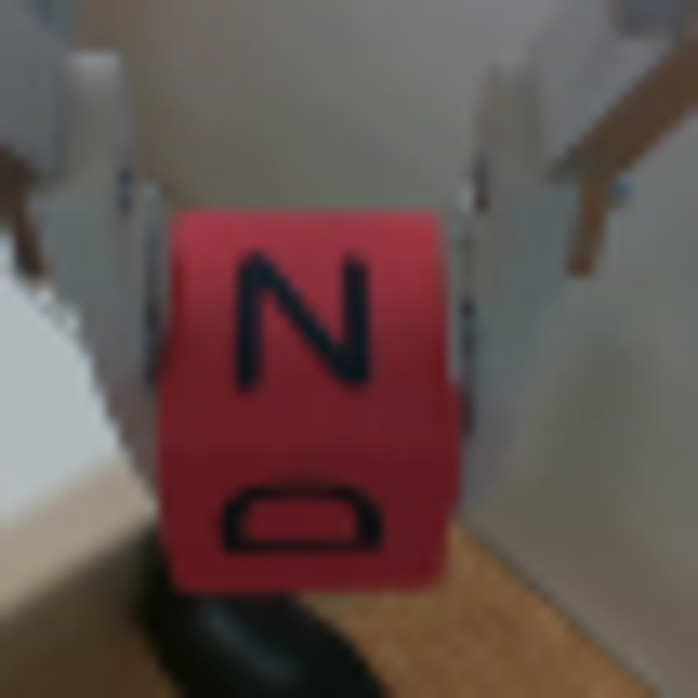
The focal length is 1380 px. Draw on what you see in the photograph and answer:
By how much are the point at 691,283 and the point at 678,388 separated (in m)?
0.034

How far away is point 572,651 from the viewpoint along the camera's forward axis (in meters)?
0.463

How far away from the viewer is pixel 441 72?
393 mm

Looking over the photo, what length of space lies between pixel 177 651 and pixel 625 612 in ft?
0.707

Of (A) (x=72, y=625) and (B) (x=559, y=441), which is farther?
(B) (x=559, y=441)

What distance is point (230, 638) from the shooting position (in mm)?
261

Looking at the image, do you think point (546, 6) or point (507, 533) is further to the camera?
point (507, 533)

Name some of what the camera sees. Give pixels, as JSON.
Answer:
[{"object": "pink block", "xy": [309, 401]}]

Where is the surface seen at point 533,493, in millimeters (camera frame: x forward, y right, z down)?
(448, 60, 47)

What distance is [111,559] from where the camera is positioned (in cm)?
25.5

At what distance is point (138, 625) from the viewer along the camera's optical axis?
0.281 m

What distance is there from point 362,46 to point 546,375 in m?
0.112

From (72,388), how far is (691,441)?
0.584 feet

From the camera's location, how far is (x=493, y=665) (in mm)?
455

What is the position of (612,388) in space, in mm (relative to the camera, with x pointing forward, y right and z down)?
(400, 76, 11)

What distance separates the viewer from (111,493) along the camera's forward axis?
0.847 feet

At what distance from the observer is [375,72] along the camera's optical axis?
0.413 meters
